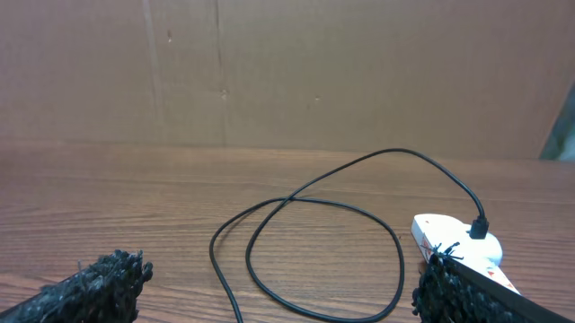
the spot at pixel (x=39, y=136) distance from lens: 67 centimeters
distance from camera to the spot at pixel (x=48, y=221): 40 centimeters
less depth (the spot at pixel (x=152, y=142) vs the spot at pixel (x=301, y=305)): The spot at pixel (x=301, y=305)
